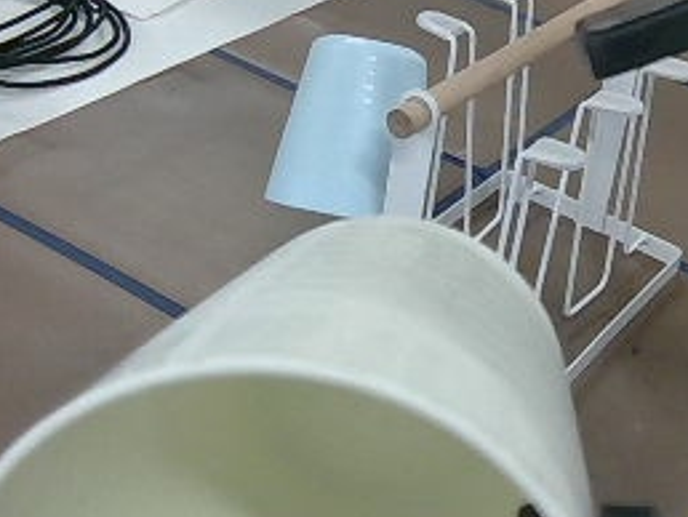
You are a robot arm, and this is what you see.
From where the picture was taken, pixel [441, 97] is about 52 centimeters away.
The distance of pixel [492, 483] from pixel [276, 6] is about 99 centimeters.
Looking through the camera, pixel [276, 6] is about 115 centimeters away.
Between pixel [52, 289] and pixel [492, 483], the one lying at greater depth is pixel [52, 289].
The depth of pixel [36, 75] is 100 centimeters.
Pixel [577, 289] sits 71 centimeters from the camera.
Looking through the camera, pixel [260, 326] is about 15 centimeters away.
